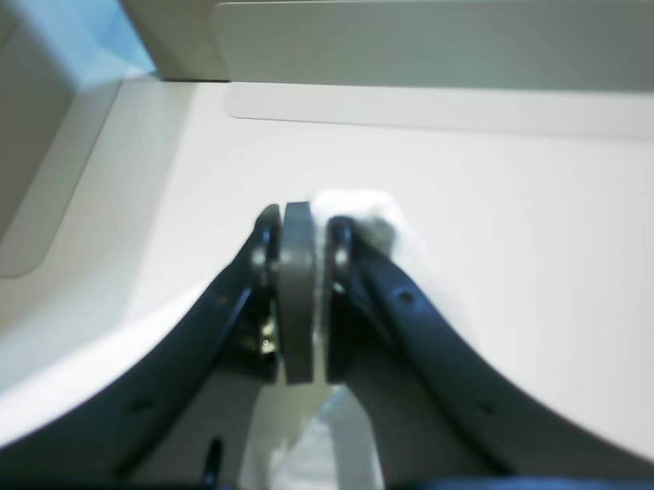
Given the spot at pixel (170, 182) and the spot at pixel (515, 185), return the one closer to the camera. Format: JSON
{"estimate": "spot at pixel (515, 185)"}
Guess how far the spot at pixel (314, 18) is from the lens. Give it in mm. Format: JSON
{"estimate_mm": 407}
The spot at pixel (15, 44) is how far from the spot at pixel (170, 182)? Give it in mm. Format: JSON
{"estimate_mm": 219}
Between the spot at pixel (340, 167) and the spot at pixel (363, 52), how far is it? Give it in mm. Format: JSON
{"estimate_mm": 116}
